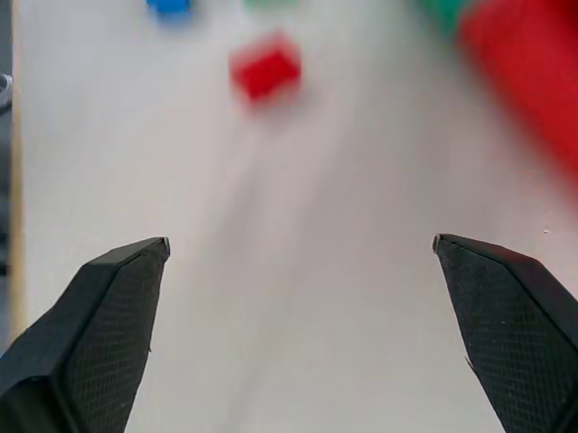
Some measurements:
Could you estimate how far point 273,78 is from the camera (cm)?
Answer:
19.2 cm.
Which is the more faraway one, point 39,287 or point 25,40?
Answer:
Point 25,40.
Distance, point 462,27 to point 273,78 (cm)?
Answer:
8.8 cm.
In the actual world, point 475,308 is how far from point 26,271 (cm)?
Answer:
17.5 cm.
Point 302,64 — depth (cm)?
Answer:
20.7 cm.
